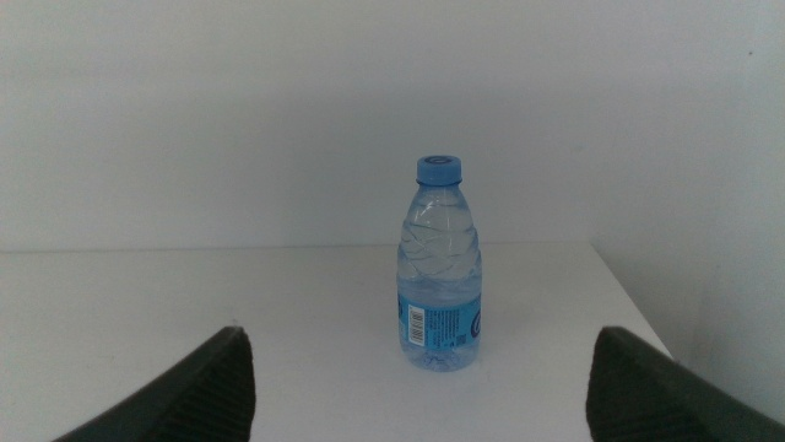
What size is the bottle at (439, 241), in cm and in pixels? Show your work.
Physical size ≈ 16.2 cm
Edge pixels: (439, 156), (439, 371)
Size in pixels = 371 − 156 = 215 px
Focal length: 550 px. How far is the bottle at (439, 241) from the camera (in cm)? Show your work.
Depth = focal length × physical size / size in pixels = 550 × 16.2 / 215 = 41.4 cm
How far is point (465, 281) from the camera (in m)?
0.400
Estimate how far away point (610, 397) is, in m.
0.108
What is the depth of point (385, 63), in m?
0.560
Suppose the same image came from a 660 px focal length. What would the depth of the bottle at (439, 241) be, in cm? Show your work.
Depth = focal length × physical size / size in pixels = 660 × 16.2 / 215 = 49.7 cm
